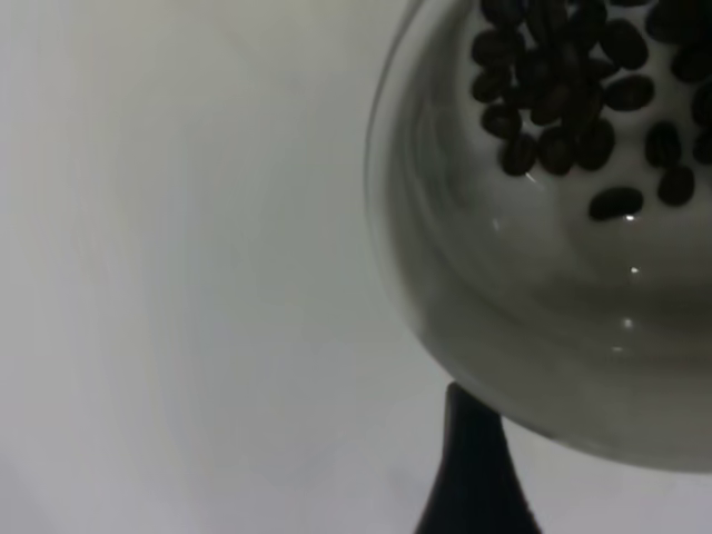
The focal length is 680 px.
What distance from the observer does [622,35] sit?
16.3cm

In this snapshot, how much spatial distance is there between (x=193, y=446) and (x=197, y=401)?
0.083ft

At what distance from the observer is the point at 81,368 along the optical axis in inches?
11.06

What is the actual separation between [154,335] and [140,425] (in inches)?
1.81

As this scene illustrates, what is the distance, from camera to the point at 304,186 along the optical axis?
8.43 inches

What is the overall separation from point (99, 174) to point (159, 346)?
6.9cm

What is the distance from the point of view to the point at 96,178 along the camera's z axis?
0.776 ft

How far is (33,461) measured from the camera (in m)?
0.323

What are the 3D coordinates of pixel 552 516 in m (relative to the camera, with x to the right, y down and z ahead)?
(0.065, 0.084, 0.237)

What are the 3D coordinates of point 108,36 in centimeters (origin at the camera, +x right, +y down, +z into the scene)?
(-7.9, -7.4, 21.3)

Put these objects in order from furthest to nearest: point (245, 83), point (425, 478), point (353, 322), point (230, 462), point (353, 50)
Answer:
point (230, 462) → point (353, 322) → point (245, 83) → point (353, 50) → point (425, 478)

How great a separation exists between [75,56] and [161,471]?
0.172 metres

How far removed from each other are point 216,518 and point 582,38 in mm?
240

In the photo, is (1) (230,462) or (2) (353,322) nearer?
(2) (353,322)

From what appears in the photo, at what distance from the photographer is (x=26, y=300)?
27.3 cm

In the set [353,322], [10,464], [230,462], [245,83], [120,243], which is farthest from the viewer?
[10,464]

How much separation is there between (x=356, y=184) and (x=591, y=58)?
0.074 m

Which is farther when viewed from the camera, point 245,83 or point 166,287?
point 166,287

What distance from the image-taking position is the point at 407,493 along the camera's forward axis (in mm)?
90

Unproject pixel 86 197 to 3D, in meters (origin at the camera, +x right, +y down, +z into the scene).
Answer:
(-0.099, -0.028, 0.244)

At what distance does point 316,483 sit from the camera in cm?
26.8

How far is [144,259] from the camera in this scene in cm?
24.9

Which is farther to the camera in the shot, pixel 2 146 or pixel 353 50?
pixel 2 146
